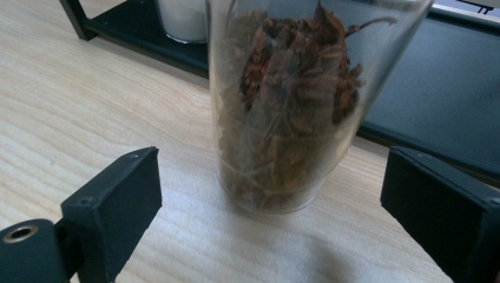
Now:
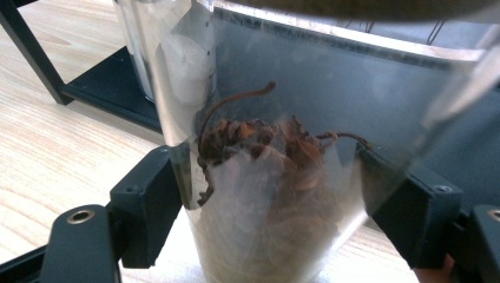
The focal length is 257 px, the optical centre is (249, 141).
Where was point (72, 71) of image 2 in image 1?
[91, 12]
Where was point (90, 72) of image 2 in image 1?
[111, 11]
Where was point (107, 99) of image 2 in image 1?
[129, 34]
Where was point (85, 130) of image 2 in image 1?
[107, 62]
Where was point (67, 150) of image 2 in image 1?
[90, 77]
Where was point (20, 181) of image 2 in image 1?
[47, 100]
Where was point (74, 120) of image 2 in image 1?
[96, 54]
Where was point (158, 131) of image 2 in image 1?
[176, 65]
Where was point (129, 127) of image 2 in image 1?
[149, 62]
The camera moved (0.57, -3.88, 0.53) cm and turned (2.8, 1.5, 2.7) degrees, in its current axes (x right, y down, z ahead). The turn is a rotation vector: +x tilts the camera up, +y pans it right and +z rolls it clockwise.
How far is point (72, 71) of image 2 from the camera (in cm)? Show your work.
In image 1: (91, 12)
Lens distortion: small
With the camera's turn undone = (91, 12) rotated by (-2.8, -1.5, -2.7) degrees = (80, 33)
Shift in y = 33 − 71 = -38 px
Pixels from centre = 33 − 141 = -108 px
Depth = (focal length × move down − pixels from centre × move ahead) ÷ shift = (257 × (-3.88) − (-108) × 0.53) ÷ (-38) = (-997.16 − (-57.24)) ÷ (-38) = -939.92 ÷ (-38) = 24.7 cm
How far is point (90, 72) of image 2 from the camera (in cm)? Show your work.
In image 1: (111, 11)
Lens distortion: small
With the camera's turn undone = (111, 11) rotated by (-2.8, -1.5, -2.7) degrees = (100, 31)
Shift in y = 31 − 72 = -41 px
Pixels from centre = 31 − 141 = -110 px
Depth = (focal length × move down − pixels from centre × move ahead) ÷ shift = (257 × (-3.88) − (-110) × 0.53) ÷ (-41) = (-997.16 − (-58.3)) ÷ (-41) = -938.86 ÷ (-41) = 22.9 cm
